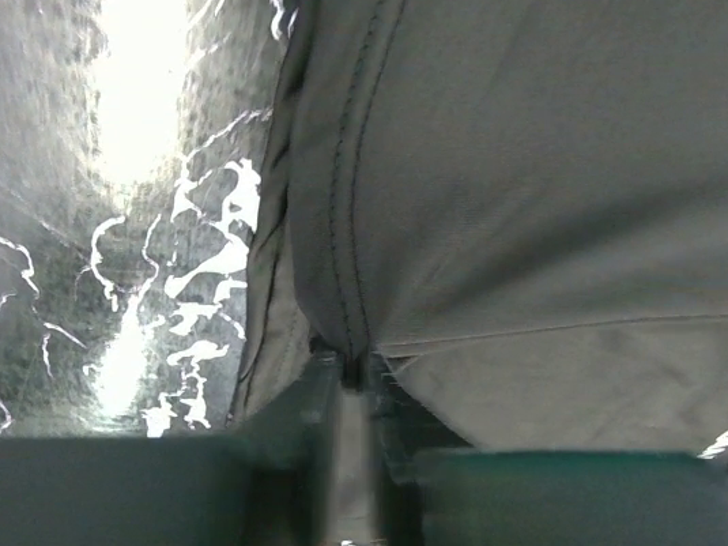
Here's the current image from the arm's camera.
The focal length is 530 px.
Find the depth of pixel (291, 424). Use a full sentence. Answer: The image puts pixel (291, 424) at a depth of 0.085 m.
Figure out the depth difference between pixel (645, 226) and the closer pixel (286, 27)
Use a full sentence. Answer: The extra depth of pixel (645, 226) over pixel (286, 27) is 0.054 m.
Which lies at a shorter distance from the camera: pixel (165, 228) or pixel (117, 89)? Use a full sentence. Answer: Between pixel (165, 228) and pixel (117, 89), the lens is nearest to pixel (117, 89).
